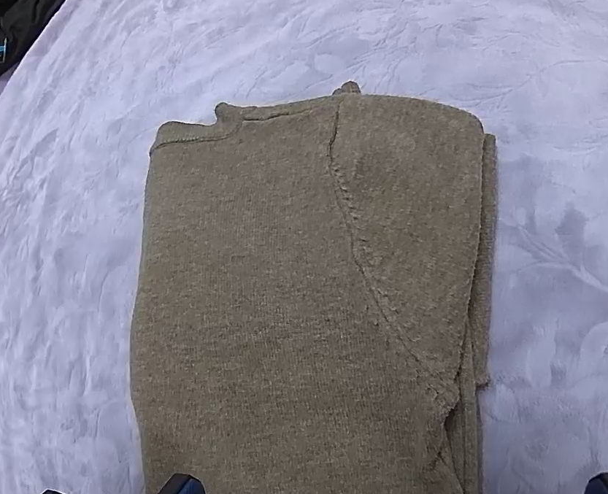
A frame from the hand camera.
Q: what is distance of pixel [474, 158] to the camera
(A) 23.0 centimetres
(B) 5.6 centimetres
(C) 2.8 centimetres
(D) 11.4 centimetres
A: (A)
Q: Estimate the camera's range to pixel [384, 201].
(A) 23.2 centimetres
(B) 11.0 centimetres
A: (A)
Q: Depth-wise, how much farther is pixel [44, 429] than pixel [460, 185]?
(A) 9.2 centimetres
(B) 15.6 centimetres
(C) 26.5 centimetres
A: (A)
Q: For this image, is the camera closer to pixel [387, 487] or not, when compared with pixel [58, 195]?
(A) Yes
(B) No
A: (A)
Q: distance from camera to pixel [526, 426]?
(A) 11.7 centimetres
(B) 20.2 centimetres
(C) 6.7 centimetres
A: (B)
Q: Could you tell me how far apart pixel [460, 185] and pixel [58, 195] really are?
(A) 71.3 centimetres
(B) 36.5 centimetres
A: (B)
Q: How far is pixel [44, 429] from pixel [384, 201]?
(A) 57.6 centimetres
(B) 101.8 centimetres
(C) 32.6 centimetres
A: (C)
